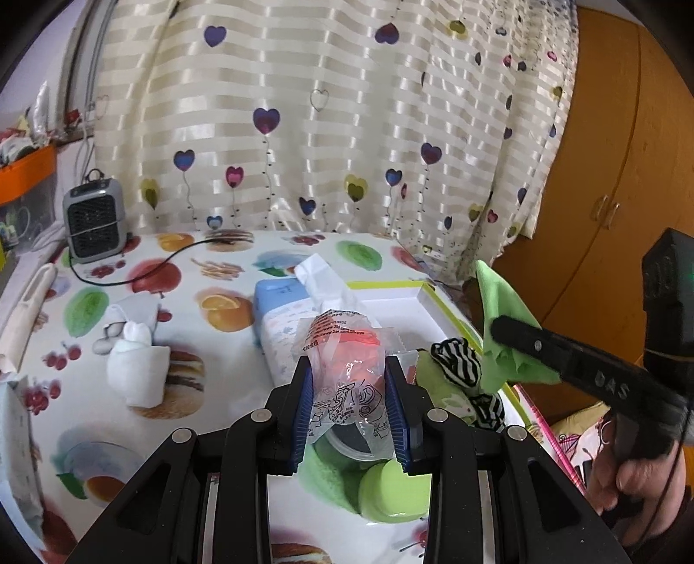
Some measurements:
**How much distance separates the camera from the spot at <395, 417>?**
Estimated at 0.083 m.

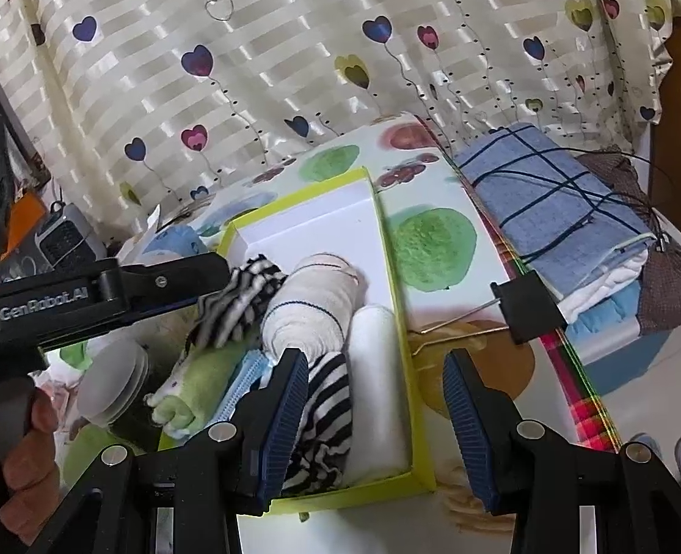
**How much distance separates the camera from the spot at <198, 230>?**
Estimated at 0.486 m.

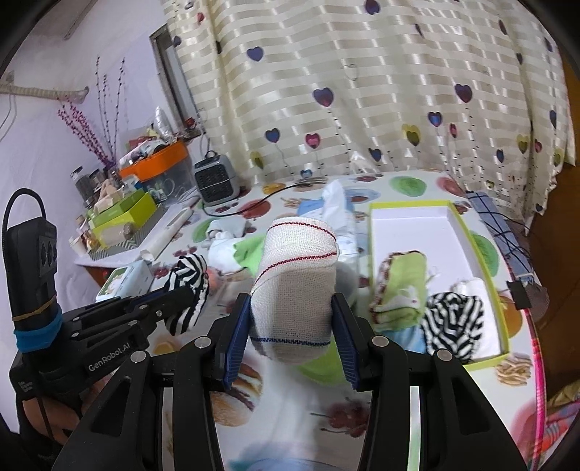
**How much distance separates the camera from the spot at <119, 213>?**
Estimated at 0.574 m.

